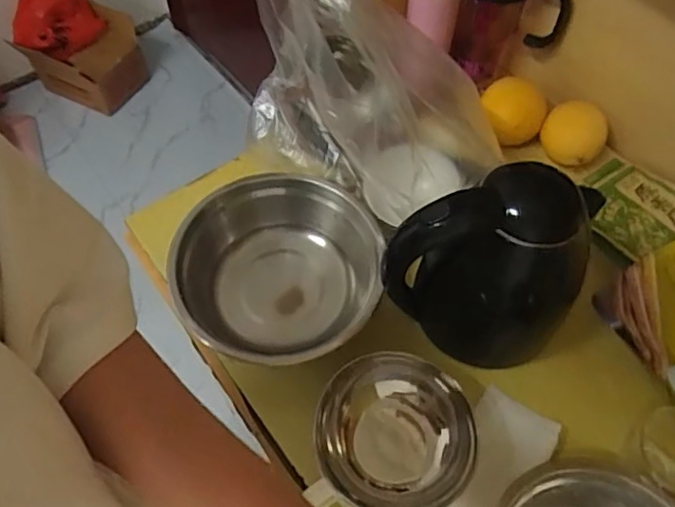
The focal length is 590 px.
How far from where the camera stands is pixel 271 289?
0.681m

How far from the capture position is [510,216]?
0.522m

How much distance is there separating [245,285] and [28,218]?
1.352 ft

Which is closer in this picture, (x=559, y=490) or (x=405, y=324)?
(x=559, y=490)

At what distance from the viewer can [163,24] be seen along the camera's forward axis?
2.327 metres

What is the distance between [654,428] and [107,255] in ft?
1.841

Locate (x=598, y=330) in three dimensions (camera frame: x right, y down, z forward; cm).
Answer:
(30.3, 8.8, 69.3)

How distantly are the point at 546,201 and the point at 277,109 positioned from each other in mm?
348

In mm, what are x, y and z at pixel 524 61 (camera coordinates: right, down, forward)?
(274, -283, 851)

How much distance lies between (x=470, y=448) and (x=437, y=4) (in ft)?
1.971

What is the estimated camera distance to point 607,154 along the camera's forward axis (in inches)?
31.04

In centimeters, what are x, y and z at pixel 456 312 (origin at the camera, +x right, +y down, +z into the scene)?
(12.7, 6.1, 63.2)

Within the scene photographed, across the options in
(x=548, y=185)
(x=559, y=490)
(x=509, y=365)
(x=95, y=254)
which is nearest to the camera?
(x=95, y=254)

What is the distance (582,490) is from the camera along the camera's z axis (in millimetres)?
562

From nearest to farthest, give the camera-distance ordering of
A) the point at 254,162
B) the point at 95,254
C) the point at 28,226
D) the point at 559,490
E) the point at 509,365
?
the point at 28,226 → the point at 95,254 → the point at 559,490 → the point at 509,365 → the point at 254,162

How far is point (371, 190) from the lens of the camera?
668 mm

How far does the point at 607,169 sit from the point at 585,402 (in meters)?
0.320

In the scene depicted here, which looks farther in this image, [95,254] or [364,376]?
[364,376]

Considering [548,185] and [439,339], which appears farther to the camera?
[439,339]

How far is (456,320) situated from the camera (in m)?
0.636

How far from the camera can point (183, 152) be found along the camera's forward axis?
205.4 centimetres

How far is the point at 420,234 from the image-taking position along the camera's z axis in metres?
0.518

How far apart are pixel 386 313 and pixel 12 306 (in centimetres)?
42.7
